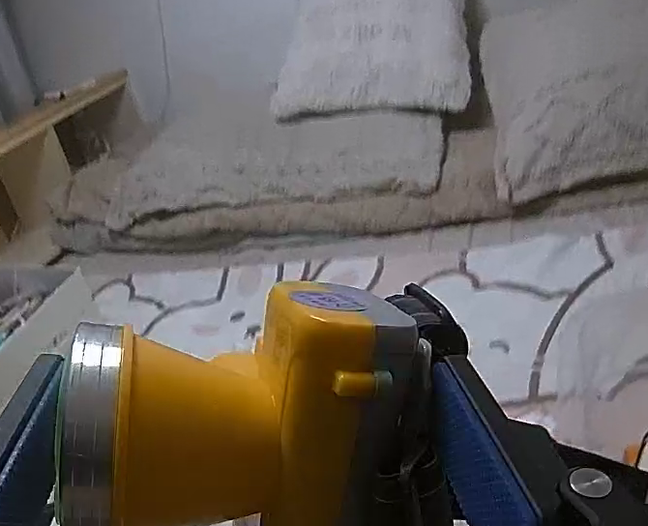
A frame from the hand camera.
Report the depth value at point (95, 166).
50.1 inches

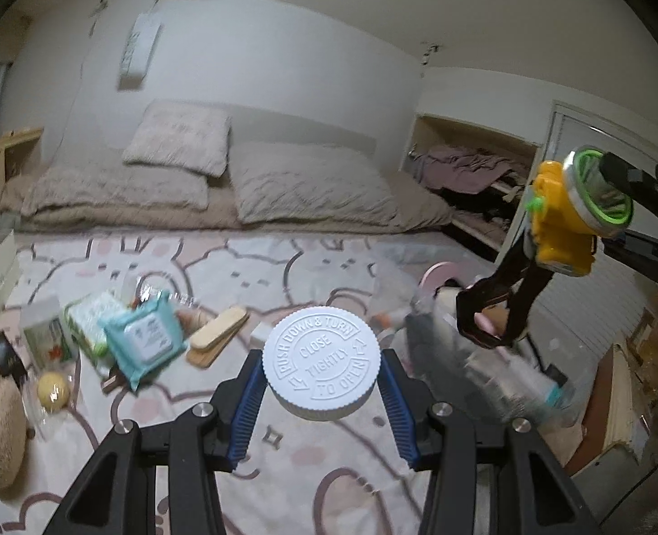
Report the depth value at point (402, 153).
61.4 inches

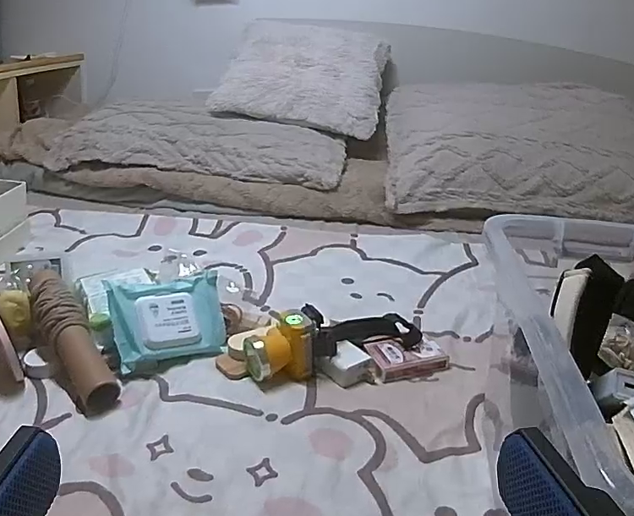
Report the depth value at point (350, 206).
40.9 inches

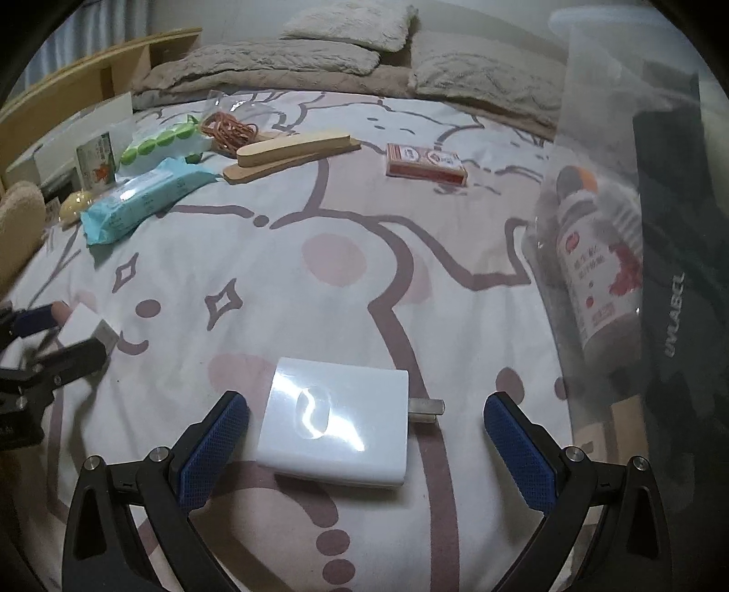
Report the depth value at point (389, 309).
5.8 inches

